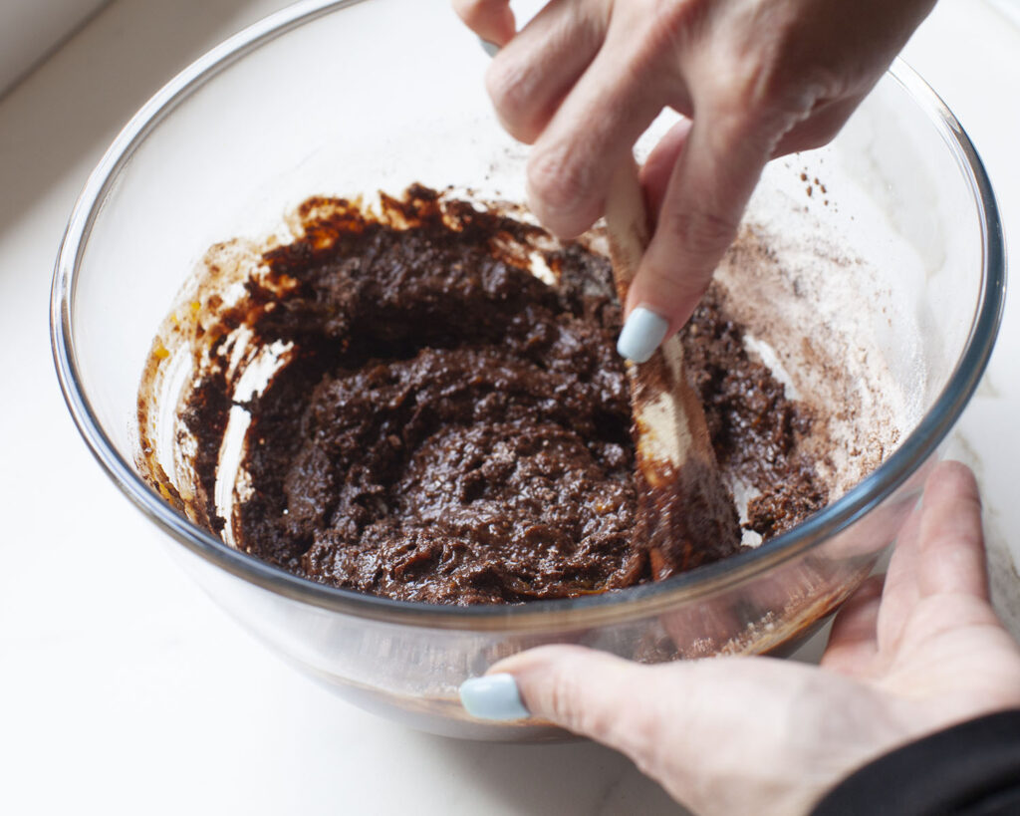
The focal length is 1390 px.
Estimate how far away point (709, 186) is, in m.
0.262
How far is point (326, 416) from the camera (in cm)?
38.0
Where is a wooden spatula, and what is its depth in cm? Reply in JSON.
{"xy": [667, 421], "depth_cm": 32.9}
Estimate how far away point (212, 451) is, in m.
0.359
